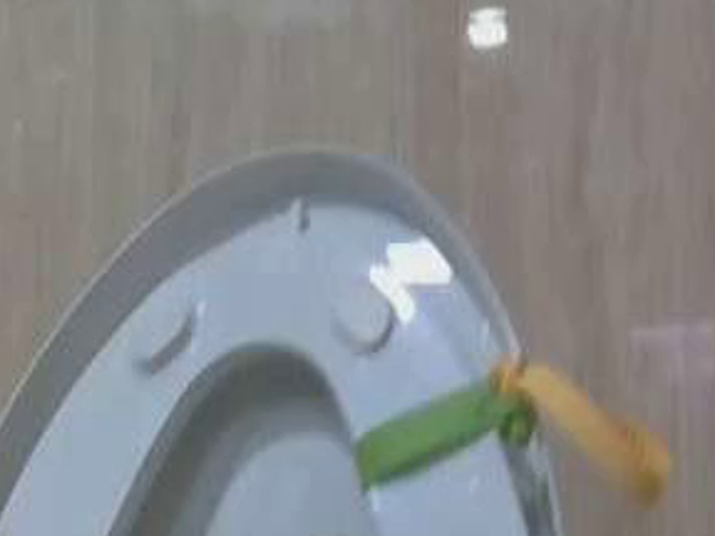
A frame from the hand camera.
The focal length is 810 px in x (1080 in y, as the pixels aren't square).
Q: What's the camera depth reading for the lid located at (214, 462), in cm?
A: About 51.3 cm.
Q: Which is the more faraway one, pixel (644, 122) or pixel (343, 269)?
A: Pixel (644, 122).
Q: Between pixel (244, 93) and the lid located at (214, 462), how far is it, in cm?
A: About 38.9 cm.
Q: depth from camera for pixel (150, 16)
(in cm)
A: About 87.3 cm.
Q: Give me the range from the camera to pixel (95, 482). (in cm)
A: About 49.8 cm.
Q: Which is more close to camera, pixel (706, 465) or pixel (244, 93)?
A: Pixel (706, 465).
